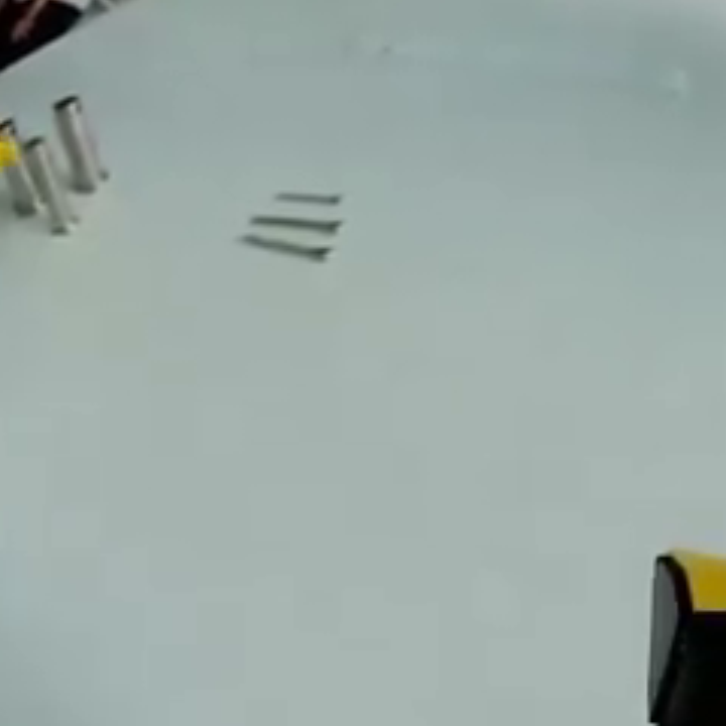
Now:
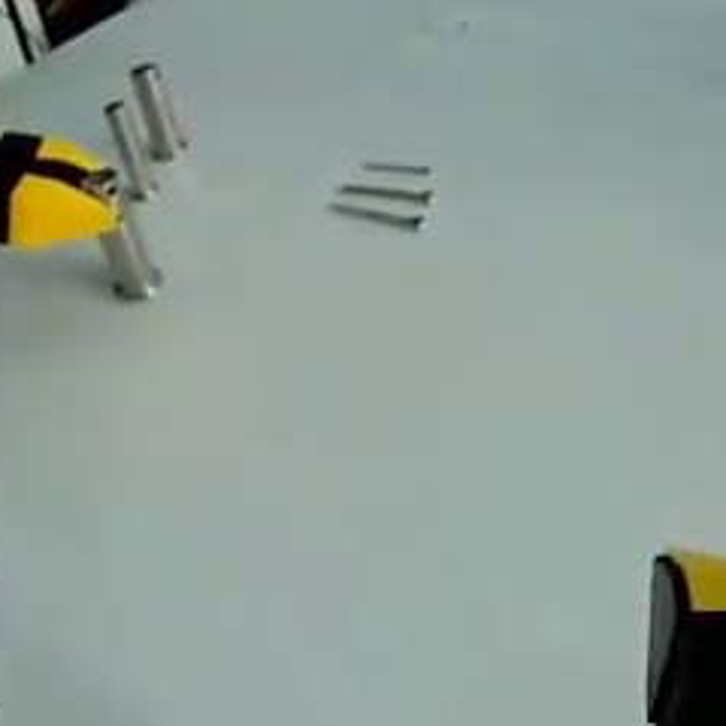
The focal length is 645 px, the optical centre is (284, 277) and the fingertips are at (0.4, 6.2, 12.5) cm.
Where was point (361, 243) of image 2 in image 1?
[275, 272]
